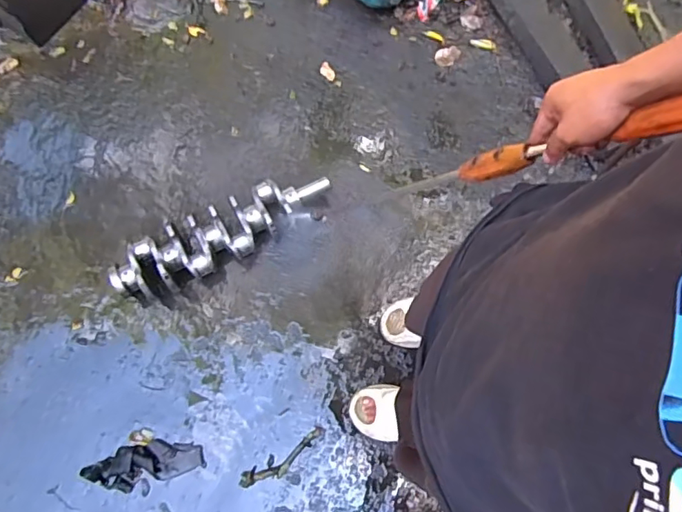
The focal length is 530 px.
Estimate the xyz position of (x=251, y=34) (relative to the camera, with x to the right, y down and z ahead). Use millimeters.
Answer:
(-254, -629, 1522)

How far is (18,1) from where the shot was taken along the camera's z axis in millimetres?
1372

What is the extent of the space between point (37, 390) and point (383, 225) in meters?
0.90

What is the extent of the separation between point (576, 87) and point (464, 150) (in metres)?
0.99

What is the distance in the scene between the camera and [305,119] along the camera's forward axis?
144.3 centimetres

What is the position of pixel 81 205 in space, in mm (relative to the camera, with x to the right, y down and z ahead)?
(-659, -127, 1370)

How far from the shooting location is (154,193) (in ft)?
4.51

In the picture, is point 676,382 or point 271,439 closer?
point 676,382

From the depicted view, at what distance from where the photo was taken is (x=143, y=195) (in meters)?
1.38

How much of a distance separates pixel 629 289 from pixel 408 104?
132.4 centimetres

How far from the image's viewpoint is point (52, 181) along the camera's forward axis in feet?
4.51

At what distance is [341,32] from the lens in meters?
1.53

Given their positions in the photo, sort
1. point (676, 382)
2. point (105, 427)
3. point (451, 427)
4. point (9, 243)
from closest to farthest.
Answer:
1. point (676, 382)
2. point (451, 427)
3. point (105, 427)
4. point (9, 243)

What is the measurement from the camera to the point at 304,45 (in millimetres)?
1514

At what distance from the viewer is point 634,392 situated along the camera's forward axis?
0.21 metres

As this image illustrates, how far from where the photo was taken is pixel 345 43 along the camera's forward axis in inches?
59.64

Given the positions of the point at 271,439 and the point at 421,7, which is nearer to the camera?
the point at 271,439

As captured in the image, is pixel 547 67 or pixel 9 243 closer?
pixel 9 243

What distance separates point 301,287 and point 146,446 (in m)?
0.51

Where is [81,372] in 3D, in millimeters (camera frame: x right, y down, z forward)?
(-603, 271, 1246)

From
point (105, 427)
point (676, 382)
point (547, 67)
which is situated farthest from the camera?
point (547, 67)

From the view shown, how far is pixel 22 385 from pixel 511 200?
117.4 centimetres

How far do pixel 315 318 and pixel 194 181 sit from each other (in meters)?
0.47
